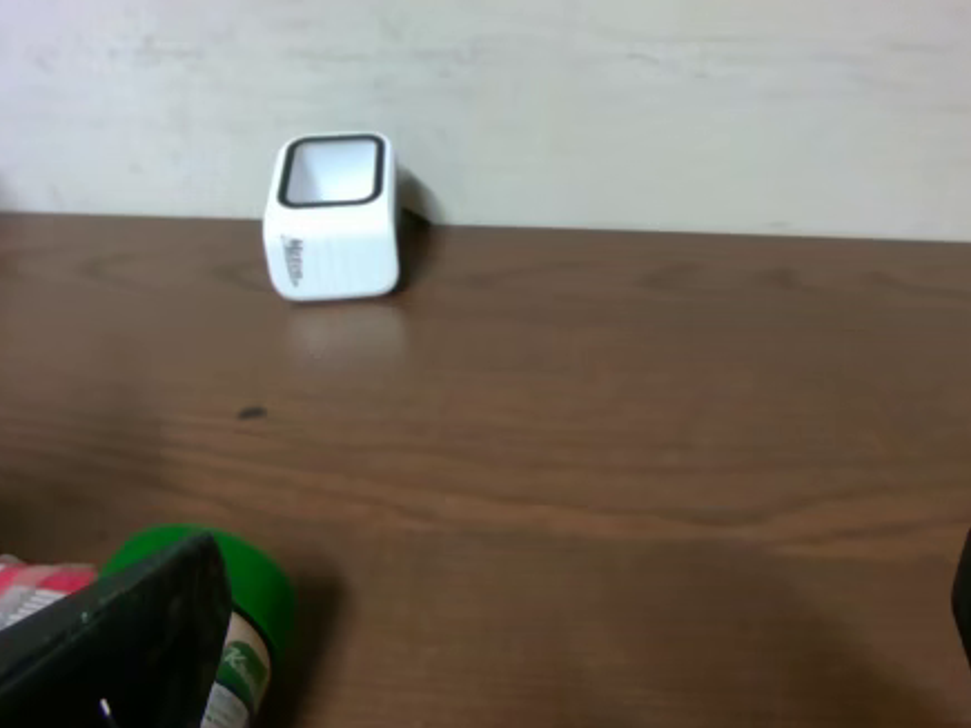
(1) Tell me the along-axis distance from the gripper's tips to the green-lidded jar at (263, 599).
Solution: ~11.4 cm
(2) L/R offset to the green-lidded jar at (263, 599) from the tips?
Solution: left: 11.0 cm
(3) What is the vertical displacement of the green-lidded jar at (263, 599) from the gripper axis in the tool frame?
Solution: down: 11.5 cm
